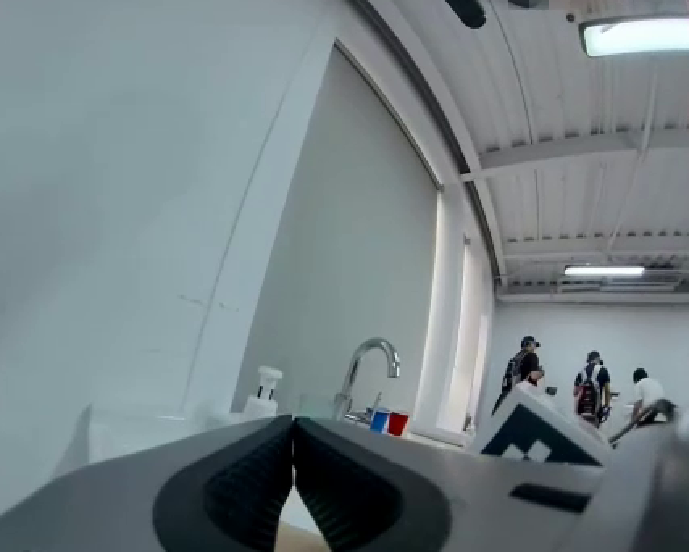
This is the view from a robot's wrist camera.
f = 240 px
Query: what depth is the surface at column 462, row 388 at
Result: 2454 mm
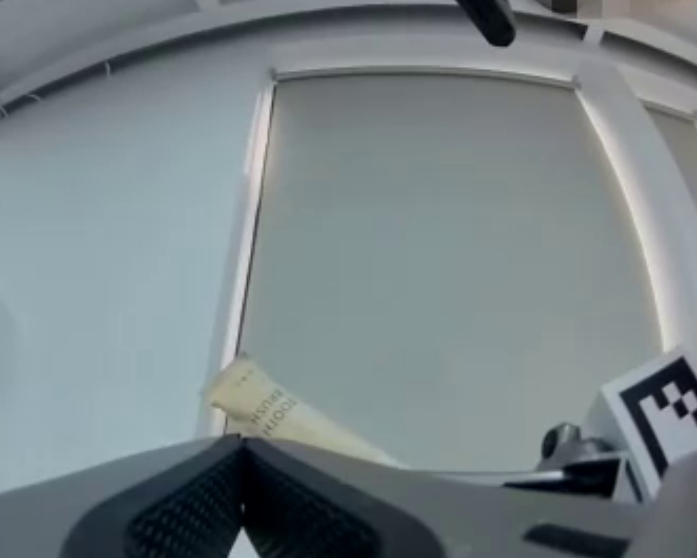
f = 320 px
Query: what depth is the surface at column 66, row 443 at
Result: 623 mm
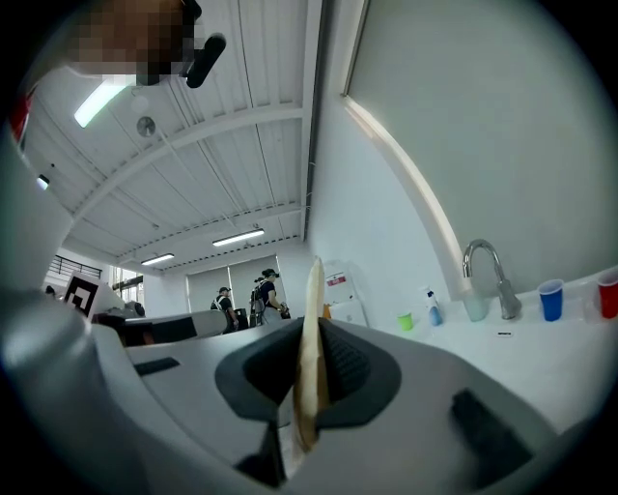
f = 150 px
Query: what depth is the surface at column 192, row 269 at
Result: 4062 mm
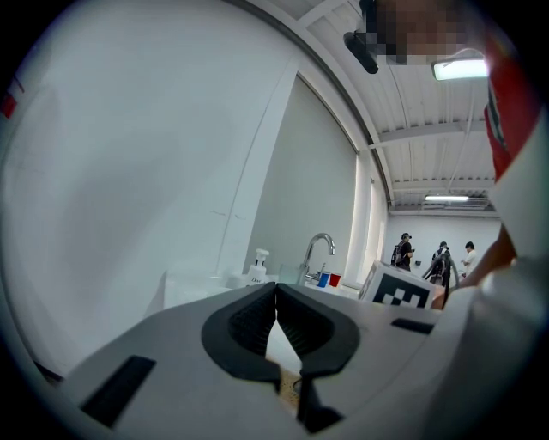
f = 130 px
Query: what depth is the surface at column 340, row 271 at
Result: 1442 mm
